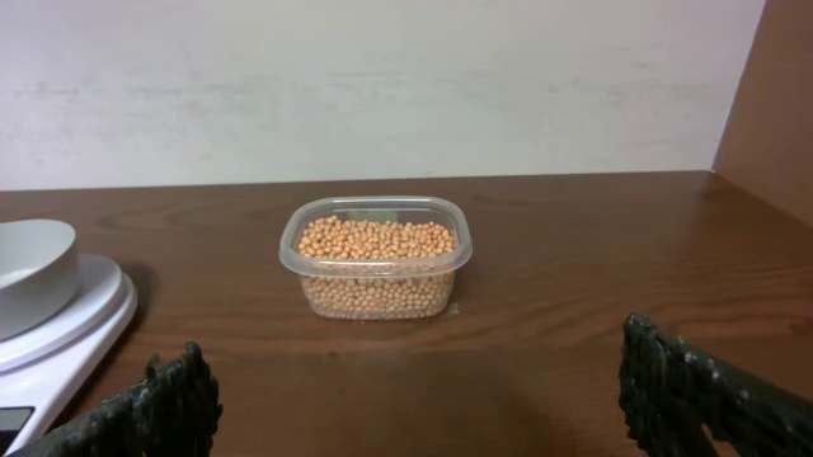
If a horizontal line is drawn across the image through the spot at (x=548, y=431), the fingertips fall above it.
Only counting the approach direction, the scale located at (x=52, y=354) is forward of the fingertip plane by 16 cm.
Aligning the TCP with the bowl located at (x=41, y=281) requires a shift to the left.
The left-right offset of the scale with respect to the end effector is 26 cm left.
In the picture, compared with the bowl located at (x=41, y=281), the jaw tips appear lower.
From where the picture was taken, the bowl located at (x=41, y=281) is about 29 cm away.
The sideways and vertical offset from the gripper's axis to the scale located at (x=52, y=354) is 26 cm left and 14 cm down.
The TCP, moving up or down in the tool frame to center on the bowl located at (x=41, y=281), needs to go 9 cm down.
